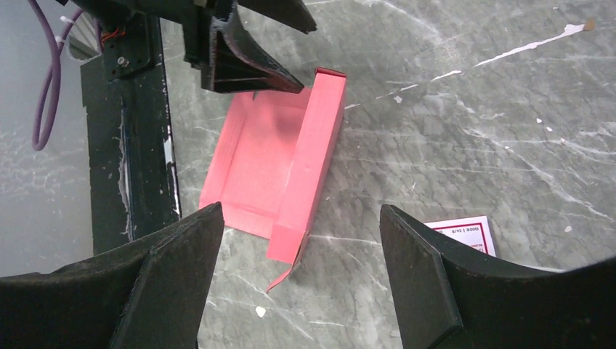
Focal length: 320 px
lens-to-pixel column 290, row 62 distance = 350mm.
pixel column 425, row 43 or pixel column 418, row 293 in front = Pixel column 418, row 293.
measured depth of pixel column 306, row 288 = 294mm.
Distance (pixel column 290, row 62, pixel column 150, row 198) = 220mm.
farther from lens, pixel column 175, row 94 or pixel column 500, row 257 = Pixel column 175, row 94.
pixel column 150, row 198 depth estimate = 359mm.
